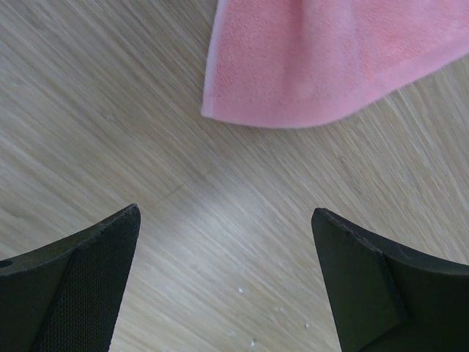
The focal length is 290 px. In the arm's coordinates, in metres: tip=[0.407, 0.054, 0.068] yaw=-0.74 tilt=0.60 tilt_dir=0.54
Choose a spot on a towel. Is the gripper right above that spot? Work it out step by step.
Towel: pixel (292, 64)
Going straight down, the gripper lands at: (213, 179)
Error right in the image ≈ 0.049 m
Error up in the image ≈ 0.077 m
Image right, in the arm's axes = (cos(yaw), sin(yaw)) = (cos(-0.74), sin(-0.74)) = (0.738, -0.674)
Image up, in the arm's axes = (-sin(yaw), cos(yaw)) = (0.674, 0.738)
Move = error right · image right + error up · image up = 0.049 · (0.738, -0.674) + 0.077 · (0.674, 0.738) = (0.088, 0.024) m
Target = tip + move = (0.407, 0.054) + (0.088, 0.024) = (0.495, 0.078) m
Length of the move = √(0.088² + 0.024²) = 0.091 m
Lined up (within 0.02 m)? 0.091 ≥ 0.02, so no
